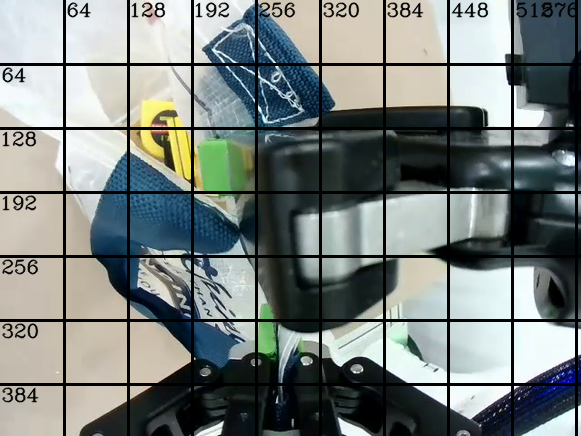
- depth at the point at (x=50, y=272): 29.2cm.
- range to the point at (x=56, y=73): 26.1cm.
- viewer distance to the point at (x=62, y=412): 30.5cm.
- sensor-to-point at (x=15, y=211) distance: 26.3cm.
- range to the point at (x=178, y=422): 8.3cm.
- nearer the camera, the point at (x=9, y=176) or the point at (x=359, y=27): The point at (x=9, y=176).
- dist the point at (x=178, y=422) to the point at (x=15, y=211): 32.3cm.
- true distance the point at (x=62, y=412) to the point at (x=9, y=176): 30.3cm.
